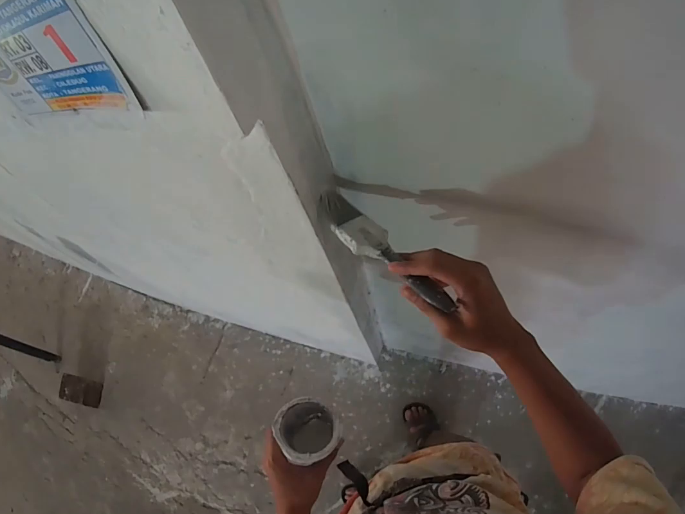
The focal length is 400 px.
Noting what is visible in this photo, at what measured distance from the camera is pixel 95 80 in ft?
0.91

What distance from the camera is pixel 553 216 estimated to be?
0.46 meters

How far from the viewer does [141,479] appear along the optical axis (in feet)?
5.03

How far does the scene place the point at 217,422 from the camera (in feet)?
5.33

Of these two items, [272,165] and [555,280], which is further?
[555,280]

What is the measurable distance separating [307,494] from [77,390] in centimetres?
167.6

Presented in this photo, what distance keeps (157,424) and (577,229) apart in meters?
1.88

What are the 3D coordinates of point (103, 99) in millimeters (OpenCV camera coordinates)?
(-222, -150, 302)

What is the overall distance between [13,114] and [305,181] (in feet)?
1.34

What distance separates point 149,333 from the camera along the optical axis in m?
1.84

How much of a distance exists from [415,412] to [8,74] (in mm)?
1580

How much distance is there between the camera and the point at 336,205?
1.684 feet

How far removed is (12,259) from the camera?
2246 mm

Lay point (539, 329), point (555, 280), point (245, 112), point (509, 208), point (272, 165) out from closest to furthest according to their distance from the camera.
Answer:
point (245, 112)
point (272, 165)
point (509, 208)
point (555, 280)
point (539, 329)

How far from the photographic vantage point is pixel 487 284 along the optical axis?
1.326 ft

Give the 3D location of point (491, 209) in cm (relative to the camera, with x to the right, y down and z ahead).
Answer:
(19.4, -6.0, 48.3)

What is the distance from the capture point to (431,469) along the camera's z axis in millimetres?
531

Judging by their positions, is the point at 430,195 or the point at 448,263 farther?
the point at 430,195

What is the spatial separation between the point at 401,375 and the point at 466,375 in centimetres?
26.4

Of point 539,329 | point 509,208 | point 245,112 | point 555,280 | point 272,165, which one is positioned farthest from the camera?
point 539,329

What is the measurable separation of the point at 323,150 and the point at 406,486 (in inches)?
19.23

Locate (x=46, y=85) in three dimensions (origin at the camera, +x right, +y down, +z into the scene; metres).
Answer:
(-0.301, -0.179, 0.297)
